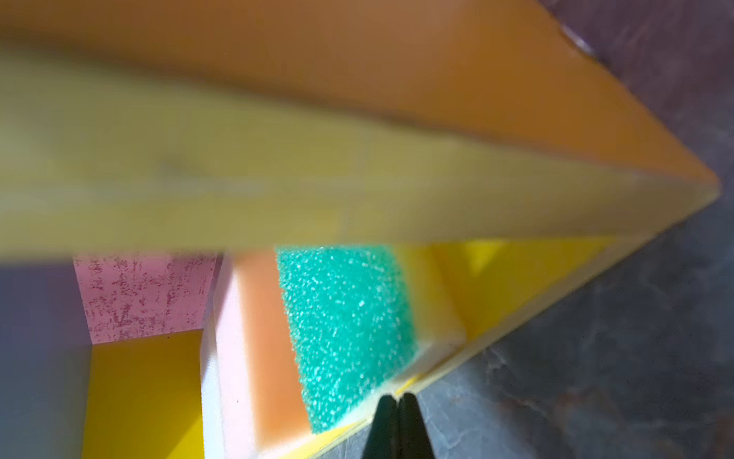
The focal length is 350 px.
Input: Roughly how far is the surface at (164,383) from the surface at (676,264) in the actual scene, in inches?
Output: approximately 19.8 in
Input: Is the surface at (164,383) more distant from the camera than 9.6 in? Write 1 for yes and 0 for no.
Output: 1
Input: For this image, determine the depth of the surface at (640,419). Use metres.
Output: approximately 0.066 m
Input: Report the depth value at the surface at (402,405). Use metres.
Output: approximately 0.088 m
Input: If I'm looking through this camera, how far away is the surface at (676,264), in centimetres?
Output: approximately 5.9 cm
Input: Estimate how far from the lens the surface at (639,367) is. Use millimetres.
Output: approximately 65 mm
